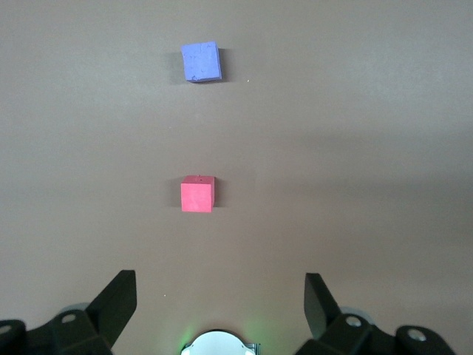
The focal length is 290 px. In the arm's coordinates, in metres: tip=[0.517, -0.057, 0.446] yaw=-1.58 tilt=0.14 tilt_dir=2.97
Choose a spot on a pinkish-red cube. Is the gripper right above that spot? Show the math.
Pinkish-red cube: at (197, 195)
Where the gripper would land: (238, 162)
Error right in the image ≈ -0.080 m
Error up in the image ≈ -0.056 m
Image right, in the arm's axes = (cos(yaw), sin(yaw)) = (cos(-1.58), sin(-1.58)) = (-0.009, -1.000)
Image up, in the arm's axes = (-sin(yaw), cos(yaw)) = (1.000, -0.009)
Move = error right × image right + error up × image up = -0.080 × (-0.009, -1.000) + (-0.056) × (1.000, -0.009) = (-0.055, 0.081) m
Goal = tip + move = (0.517, -0.057) + (-0.055, 0.081) = (0.462, 0.024) m
Distance to move = √((-0.055)² + 0.081²) = 0.098 m
Lined up (within 0.02 m)? 0.098 ≥ 0.02, so no
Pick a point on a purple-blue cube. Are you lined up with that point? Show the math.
Purple-blue cube: at (200, 61)
Where the gripper would land: (238, 162)
Error right in the image ≈ -0.061 m
Error up in the image ≈ 0.190 m
Image right, in the arm's axes = (cos(yaw), sin(yaw)) = (cos(-1.58), sin(-1.58)) = (-0.009, -1.000)
Image up, in the arm's axes = (-sin(yaw), cos(yaw)) = (1.000, -0.009)
Move = error right × image right + error up × image up = -0.061 × (-0.009, -1.000) + 0.190 × (1.000, -0.009) = (0.191, 0.059) m
Goal = tip + move = (0.517, -0.057) + (0.191, 0.059) = (0.708, 0.002) m
Distance to move = √(0.191² + 0.059²) = 0.200 m
Lined up (within 0.02 m)? 0.200 ≥ 0.02, so no
